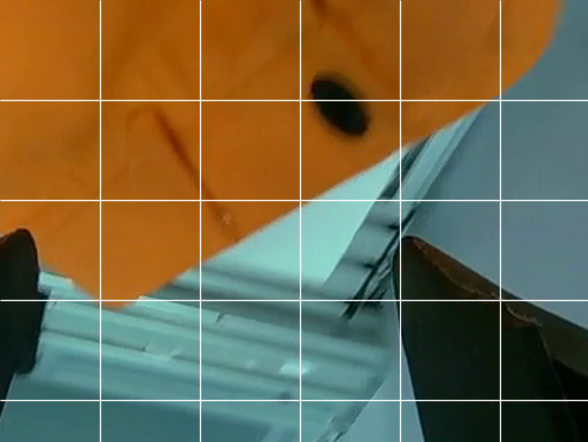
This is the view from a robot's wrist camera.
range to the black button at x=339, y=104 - 8.0 inches.
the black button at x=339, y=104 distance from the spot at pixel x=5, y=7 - 4.3 inches.
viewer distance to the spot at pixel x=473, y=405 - 4.1 inches.
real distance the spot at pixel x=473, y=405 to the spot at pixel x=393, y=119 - 4.4 inches.
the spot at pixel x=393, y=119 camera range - 7.9 inches.
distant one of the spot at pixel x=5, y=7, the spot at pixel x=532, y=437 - The spot at pixel x=5, y=7.
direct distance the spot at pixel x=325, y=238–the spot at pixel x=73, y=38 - 6.4 inches.
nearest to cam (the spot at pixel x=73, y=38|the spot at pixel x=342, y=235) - The spot at pixel x=73, y=38.
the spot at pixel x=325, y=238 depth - 12.7 inches.
